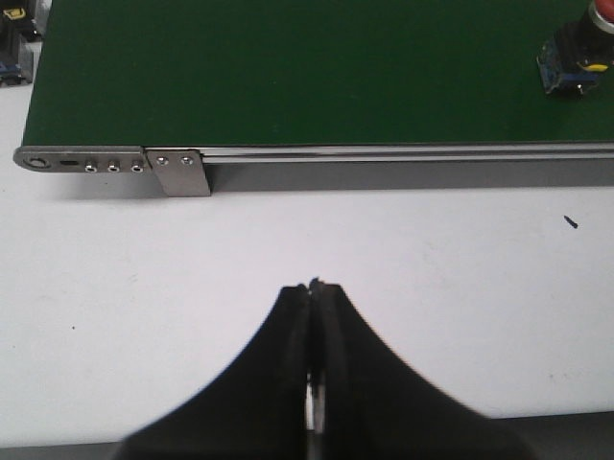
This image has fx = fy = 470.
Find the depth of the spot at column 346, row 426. 67 mm.
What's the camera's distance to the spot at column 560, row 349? 330 mm.
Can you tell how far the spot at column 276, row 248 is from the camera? 348 mm.
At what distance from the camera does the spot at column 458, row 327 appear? 332 mm.
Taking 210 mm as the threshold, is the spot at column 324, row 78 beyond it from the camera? Yes.
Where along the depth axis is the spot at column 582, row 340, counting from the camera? 333 mm.
